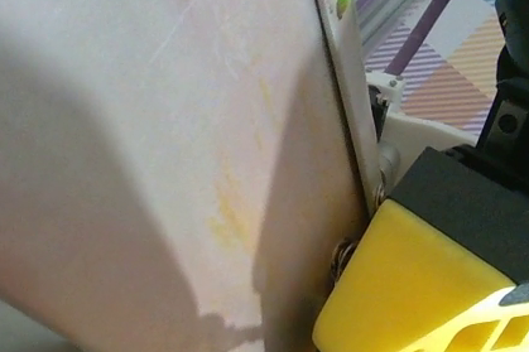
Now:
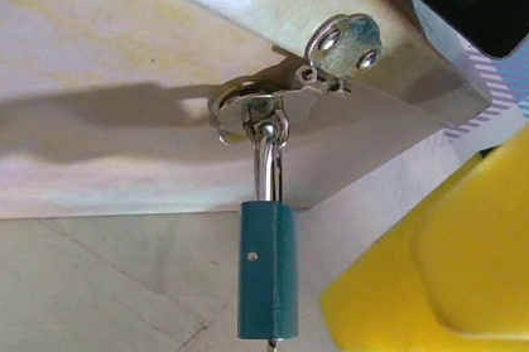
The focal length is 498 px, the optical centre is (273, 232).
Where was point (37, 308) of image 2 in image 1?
out of view
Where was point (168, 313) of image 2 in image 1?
out of view
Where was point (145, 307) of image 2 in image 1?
out of view
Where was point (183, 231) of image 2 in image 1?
out of view
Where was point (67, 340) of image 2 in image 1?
out of view
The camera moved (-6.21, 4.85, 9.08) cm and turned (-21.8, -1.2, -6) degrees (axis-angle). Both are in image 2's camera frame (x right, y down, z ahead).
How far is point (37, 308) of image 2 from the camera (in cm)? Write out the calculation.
Same point in image 1: out of view, so can't triangulate
Estimated depth ~ 10.5 cm
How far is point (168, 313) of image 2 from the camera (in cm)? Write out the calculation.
Same point in image 1: out of view, so can't triangulate
Estimated depth ~ 13.2 cm
